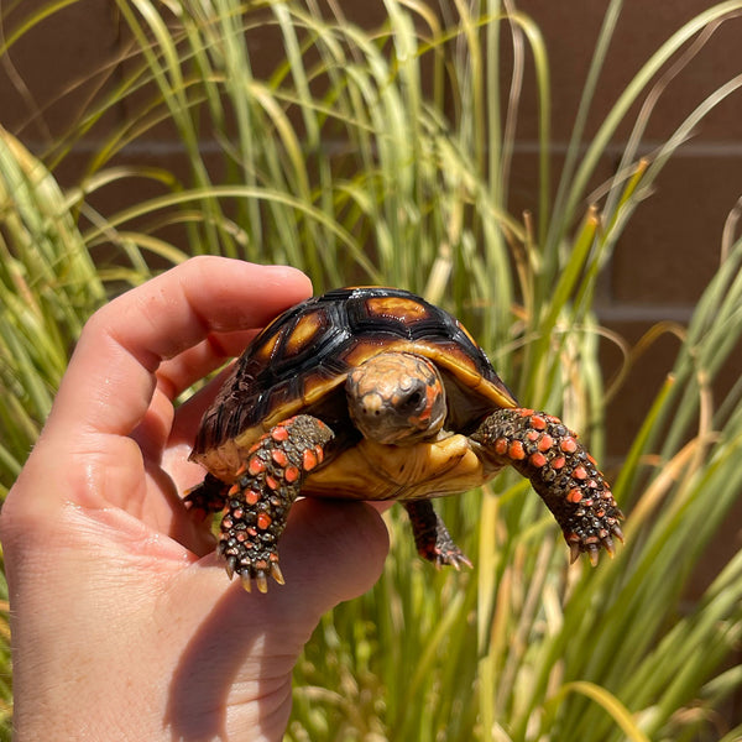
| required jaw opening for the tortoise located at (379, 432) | 7.6 cm |
